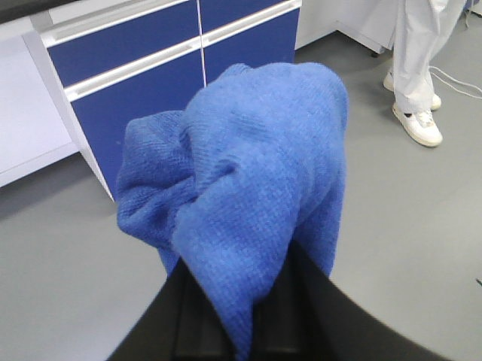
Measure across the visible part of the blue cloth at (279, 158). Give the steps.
Real span ≈ 8.7 cm
Opposite edges: (163, 262), (347, 99)
Span in the image = √((347 − 163)² + (262 − 99)²) = 246 px
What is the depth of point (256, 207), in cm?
8.9
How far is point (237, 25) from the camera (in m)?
1.131
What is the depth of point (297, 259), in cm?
9.8
